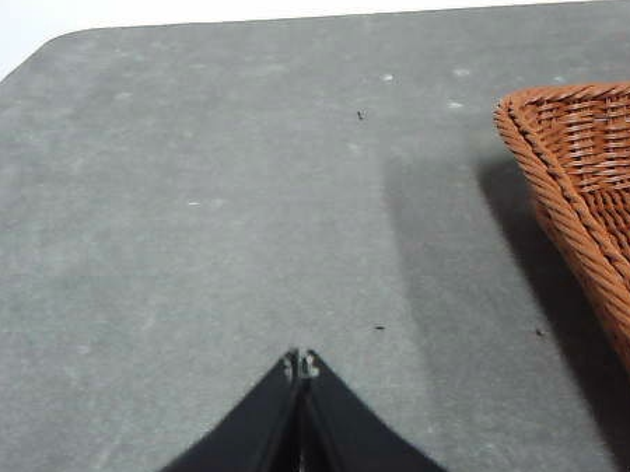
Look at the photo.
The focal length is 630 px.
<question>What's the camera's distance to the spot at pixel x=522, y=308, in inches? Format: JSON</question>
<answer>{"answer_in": 12.1}</answer>
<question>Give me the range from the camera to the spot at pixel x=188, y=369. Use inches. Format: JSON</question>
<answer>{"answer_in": 11.2}</answer>
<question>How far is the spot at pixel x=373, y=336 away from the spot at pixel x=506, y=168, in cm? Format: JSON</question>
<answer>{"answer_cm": 18.2}</answer>
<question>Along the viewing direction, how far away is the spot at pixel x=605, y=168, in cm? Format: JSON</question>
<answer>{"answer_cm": 37.6}</answer>
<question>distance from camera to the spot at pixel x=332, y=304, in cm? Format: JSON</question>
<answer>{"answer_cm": 31.7}</answer>
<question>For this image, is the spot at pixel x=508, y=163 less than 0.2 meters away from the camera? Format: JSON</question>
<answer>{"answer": false}</answer>
